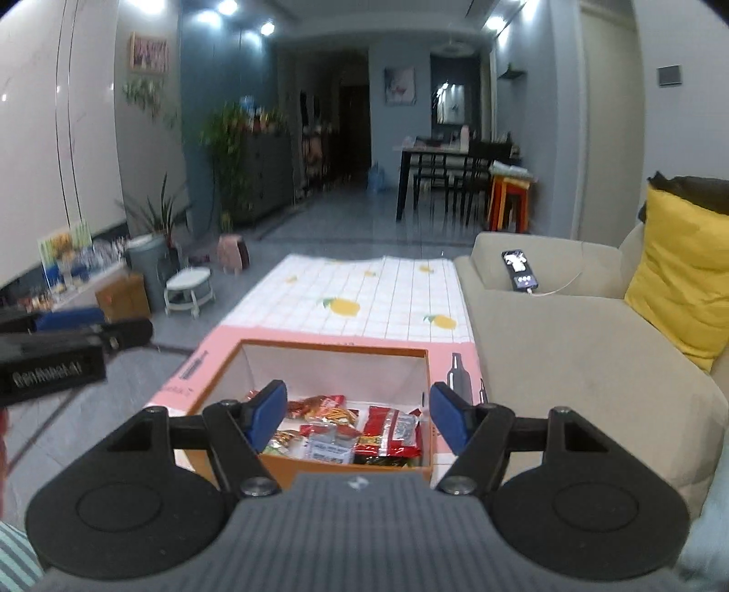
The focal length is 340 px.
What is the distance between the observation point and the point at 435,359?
0.657 metres

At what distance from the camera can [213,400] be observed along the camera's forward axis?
43.6cm

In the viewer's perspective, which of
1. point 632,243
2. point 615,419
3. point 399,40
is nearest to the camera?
point 615,419

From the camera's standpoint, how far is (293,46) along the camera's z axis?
149.94 inches

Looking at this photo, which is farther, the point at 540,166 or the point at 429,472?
the point at 540,166

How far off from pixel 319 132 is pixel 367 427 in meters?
5.779

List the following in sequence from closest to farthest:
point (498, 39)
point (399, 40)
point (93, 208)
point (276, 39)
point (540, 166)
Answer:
point (93, 208) → point (540, 166) → point (498, 39) → point (276, 39) → point (399, 40)

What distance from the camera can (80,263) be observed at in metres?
1.385

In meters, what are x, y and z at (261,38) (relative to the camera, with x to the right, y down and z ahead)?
(-1.249, -3.407, 3.163)

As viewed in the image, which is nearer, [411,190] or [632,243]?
[632,243]

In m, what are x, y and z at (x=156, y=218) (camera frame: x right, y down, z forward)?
(-1.364, -0.603, 1.945)

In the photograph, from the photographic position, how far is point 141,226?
201.1 centimetres

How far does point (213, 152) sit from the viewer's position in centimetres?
272.4

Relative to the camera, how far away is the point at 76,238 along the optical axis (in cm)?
142.4

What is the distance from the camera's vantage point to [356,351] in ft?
1.660

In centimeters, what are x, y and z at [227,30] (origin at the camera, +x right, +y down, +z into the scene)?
(-139.4, -290.6, 247.5)

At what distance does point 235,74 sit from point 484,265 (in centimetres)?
342.2

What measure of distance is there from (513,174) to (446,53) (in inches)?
66.53

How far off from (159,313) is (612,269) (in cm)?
216.7

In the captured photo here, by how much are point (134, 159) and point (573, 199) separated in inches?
125.74

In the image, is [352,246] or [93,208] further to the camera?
[352,246]

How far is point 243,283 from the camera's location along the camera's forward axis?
203.8 centimetres

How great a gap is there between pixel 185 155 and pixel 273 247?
1.125m
